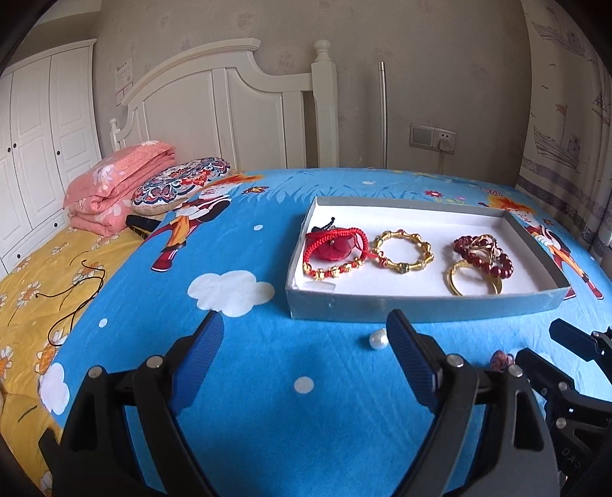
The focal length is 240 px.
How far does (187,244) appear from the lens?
292mm

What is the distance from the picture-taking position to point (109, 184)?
68.1 cm

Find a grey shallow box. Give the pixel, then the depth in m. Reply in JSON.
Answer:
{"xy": [421, 308], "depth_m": 0.154}

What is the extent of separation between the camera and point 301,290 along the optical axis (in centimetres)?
16.2

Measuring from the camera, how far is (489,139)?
599 mm

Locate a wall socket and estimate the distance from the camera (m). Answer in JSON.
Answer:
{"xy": [432, 138], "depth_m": 0.691}

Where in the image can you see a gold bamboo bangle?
(404,250)

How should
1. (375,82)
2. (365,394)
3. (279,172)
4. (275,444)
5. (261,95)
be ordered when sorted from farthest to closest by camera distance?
(261,95), (375,82), (279,172), (365,394), (275,444)

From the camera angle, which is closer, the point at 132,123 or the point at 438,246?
the point at 438,246

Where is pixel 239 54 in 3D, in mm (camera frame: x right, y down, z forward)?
(-263, -788, 670)

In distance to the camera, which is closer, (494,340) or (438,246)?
(494,340)

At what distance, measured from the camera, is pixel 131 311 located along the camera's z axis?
0.625 ft

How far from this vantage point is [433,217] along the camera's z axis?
0.283m

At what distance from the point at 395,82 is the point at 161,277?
881mm

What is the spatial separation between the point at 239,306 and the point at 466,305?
18.8 centimetres

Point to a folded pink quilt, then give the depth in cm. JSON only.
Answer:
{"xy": [115, 184], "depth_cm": 70.9}

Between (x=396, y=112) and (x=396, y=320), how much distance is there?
2.761 feet

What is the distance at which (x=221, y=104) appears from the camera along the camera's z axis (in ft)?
2.706

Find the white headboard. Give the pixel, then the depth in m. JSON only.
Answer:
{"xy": [230, 111], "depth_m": 0.834}

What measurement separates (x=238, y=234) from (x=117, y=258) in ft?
2.002

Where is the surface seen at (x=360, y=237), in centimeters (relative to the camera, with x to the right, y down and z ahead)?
(6.0, -1.6, 25.4)

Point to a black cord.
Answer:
(97, 291)

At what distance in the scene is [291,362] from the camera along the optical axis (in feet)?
0.497
